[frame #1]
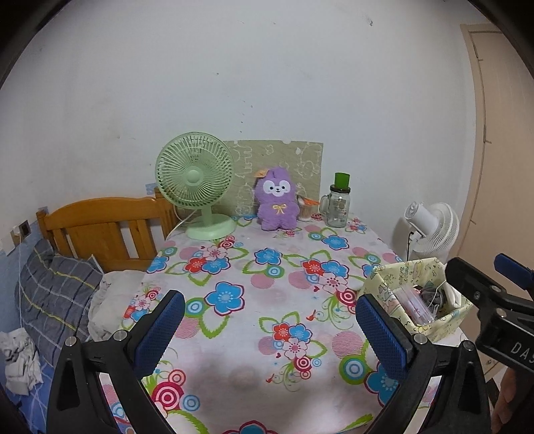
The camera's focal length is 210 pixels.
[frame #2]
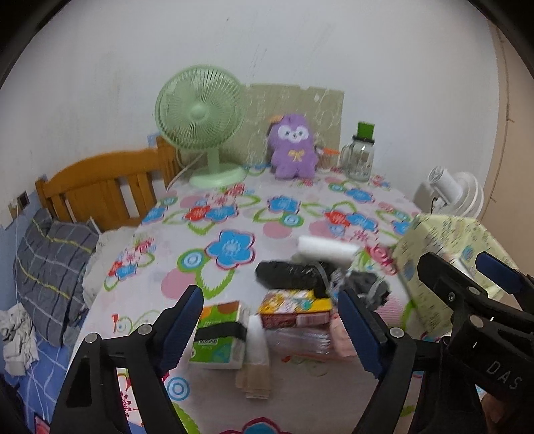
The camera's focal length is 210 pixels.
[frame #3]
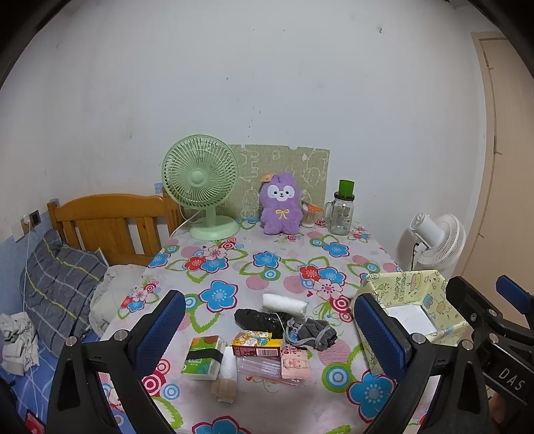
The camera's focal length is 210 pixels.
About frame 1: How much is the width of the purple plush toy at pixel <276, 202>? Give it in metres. 0.129 m
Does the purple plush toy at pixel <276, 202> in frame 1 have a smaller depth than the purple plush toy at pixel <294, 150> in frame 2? nope
